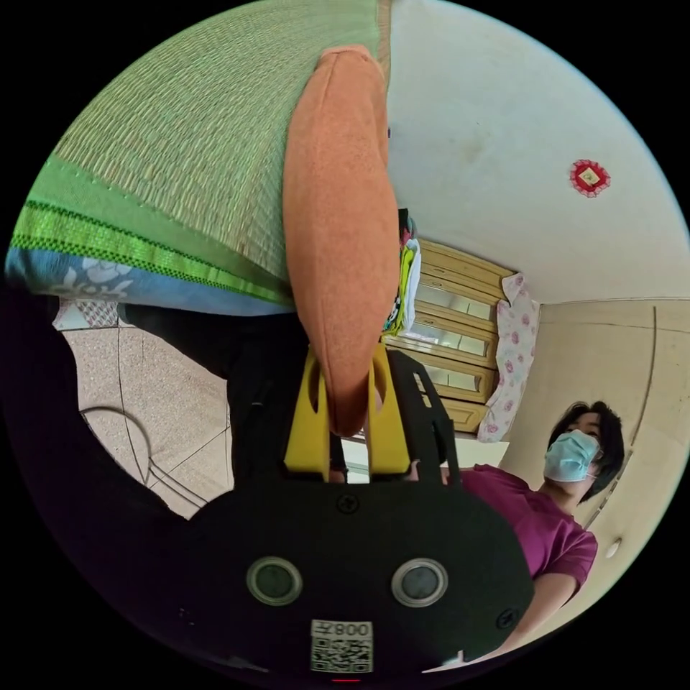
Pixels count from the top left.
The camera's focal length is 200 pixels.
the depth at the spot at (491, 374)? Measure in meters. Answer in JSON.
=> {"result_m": 2.51}
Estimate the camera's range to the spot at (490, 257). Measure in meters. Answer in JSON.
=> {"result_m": 2.30}
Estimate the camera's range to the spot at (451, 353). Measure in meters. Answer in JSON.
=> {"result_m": 2.69}
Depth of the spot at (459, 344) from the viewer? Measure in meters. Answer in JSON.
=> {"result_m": 2.65}
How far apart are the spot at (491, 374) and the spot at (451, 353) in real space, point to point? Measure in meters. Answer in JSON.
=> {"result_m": 0.72}
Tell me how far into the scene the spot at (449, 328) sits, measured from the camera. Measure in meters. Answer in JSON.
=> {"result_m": 2.66}
